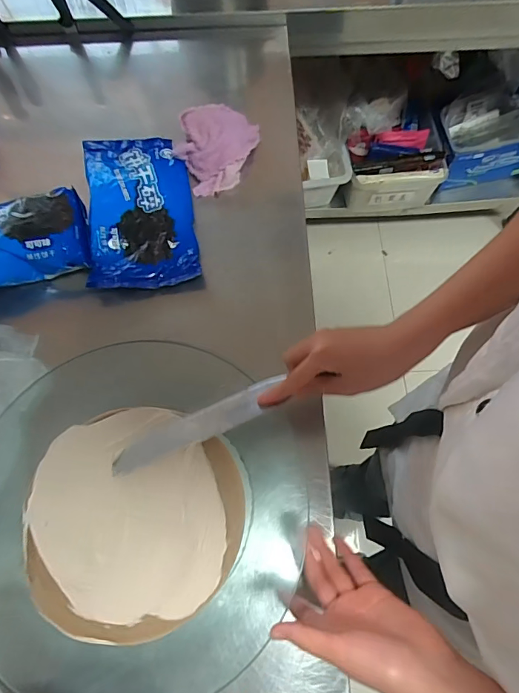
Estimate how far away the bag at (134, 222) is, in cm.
60.2
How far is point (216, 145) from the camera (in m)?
0.61
